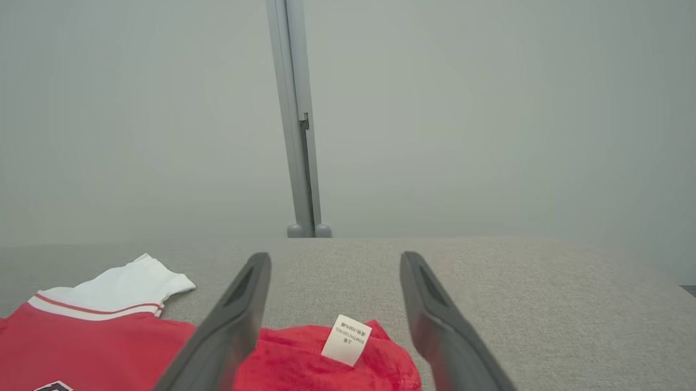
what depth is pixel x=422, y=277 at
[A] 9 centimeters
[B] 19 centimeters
A
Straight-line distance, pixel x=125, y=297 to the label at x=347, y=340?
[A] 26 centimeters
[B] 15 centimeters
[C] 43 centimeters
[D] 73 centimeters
A
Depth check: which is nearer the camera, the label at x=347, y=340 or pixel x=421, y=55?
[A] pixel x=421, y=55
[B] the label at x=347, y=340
B
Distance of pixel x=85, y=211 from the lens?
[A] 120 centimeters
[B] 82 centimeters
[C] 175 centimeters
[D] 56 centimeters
B
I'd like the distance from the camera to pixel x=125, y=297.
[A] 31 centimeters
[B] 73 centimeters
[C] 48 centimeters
A
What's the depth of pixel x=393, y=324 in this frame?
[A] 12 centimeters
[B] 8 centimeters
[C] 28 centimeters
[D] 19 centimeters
C
